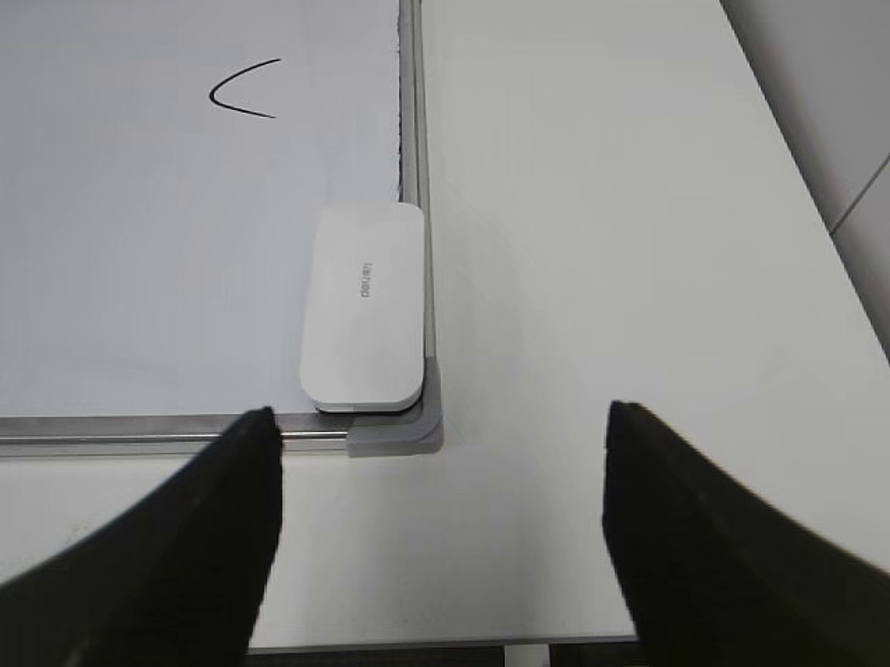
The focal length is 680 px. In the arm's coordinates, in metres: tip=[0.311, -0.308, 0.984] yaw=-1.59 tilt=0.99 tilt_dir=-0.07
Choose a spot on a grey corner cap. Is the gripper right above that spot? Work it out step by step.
Grey corner cap: at (402, 435)
Going straight down, the gripper lands at: (403, 622)
Offset right in the image ~ -0.002 m
Offset up in the image ~ 0.079 m
Image right, in the arm's axes = (cos(yaw), sin(yaw)) = (cos(-1.59), sin(-1.59)) = (-0.019, -1.000)
Image up, in the arm's axes = (-sin(yaw), cos(yaw)) = (1.000, -0.019)
Move = offset right * image right + offset up * image up = -0.002 * (-0.019, -1.000) + 0.079 * (1.000, -0.019) = (0.079, 0.000) m
Goal = tip + move = (0.311, -0.308) + (0.079, 0.000) = (0.390, -0.308) m
Length of the move = sqrt(0.079**2 + 0.000**2) = 0.079 m
Lined up (within 0.02 m)? 0.079 >= 0.02, so no
